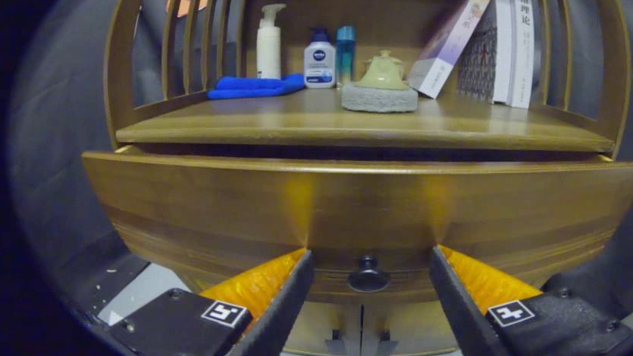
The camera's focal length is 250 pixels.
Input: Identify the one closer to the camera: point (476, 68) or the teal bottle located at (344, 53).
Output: Point (476, 68) is closer to the camera.
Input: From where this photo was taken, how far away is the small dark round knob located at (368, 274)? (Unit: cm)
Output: Roughly 14cm from the viewpoint.
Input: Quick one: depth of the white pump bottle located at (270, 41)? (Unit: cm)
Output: 37cm or so.
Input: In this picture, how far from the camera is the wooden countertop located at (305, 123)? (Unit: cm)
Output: 17cm.
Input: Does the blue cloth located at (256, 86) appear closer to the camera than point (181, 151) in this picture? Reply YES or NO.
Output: NO
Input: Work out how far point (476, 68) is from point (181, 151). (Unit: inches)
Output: Roughly 18in in a straight line.
